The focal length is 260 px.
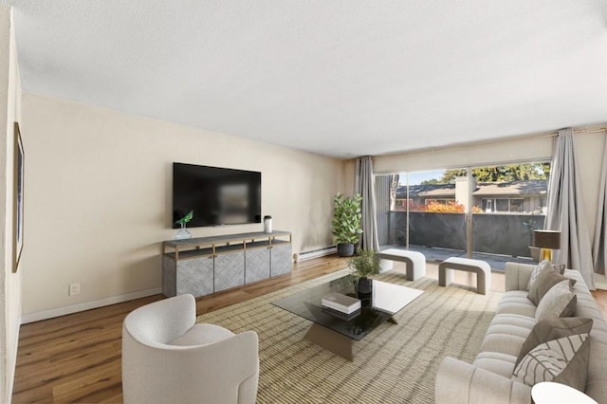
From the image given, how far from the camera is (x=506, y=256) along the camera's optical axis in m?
4.93

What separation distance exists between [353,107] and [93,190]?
132 inches

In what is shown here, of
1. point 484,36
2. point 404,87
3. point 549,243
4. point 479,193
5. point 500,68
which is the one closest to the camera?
point 484,36

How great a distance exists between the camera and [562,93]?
9.04 feet

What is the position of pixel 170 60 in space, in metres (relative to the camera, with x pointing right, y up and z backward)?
(-1.10, 1.17, -2.16)

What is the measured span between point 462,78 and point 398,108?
0.85 meters

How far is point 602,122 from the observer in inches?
149

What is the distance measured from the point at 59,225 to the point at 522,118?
595 centimetres

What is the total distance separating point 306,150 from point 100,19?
4.34 meters

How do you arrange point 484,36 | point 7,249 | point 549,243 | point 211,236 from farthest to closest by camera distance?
point 211,236 → point 549,243 → point 484,36 → point 7,249

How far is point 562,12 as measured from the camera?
159cm

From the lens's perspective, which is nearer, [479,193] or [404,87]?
[404,87]

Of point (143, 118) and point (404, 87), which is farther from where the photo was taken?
point (143, 118)

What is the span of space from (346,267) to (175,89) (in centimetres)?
410

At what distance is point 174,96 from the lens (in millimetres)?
2912

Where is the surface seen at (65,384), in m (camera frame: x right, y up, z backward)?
(-1.72, -1.32, -1.89)

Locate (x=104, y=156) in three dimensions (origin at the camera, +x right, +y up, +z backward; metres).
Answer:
(-2.50, 0.58, -3.29)

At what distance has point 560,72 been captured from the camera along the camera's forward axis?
230cm

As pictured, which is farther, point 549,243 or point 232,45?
point 549,243

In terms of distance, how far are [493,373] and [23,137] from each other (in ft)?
14.6

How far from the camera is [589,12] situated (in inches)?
62.7

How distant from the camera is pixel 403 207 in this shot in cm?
615

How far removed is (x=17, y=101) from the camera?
2.27m
